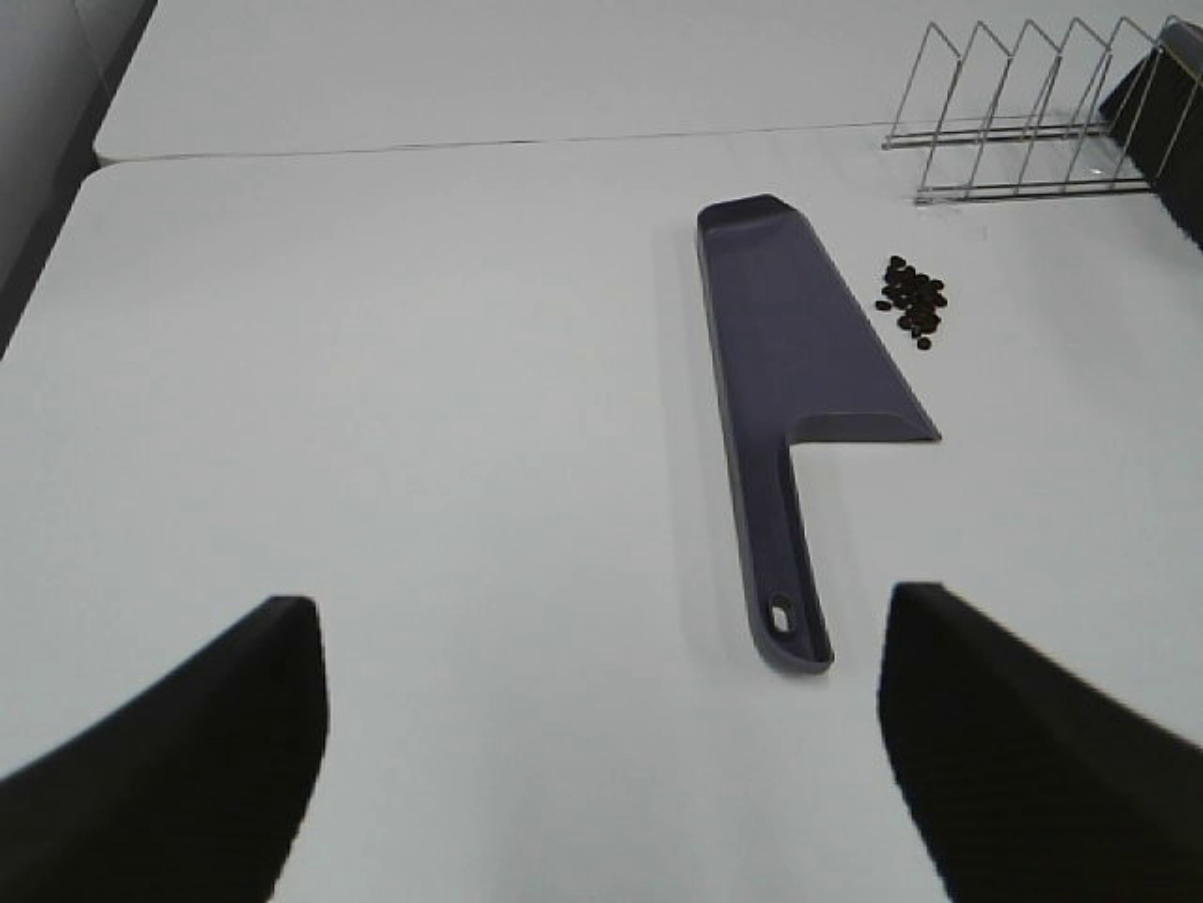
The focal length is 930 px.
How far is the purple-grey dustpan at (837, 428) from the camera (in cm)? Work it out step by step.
True size ≈ 9.7 cm
Opposite edges: (723, 444), (926, 416)
Size in the image = √((926 - 723)² + (444 - 416)²) = 205 px
Depth = focal length · true size / size in the image = 930 · 9.7 / 205 = 44.0 cm
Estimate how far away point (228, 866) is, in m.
0.09
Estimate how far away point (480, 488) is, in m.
0.40
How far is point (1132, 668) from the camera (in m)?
0.35
